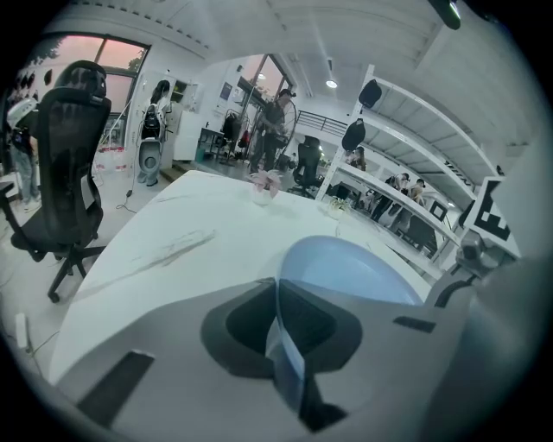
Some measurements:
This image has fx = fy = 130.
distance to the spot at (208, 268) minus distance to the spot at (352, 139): -26.6 inches.
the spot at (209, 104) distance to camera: 91.3 inches.
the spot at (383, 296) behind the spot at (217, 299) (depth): 3.3 inches.
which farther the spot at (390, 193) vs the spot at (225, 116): The spot at (225, 116).
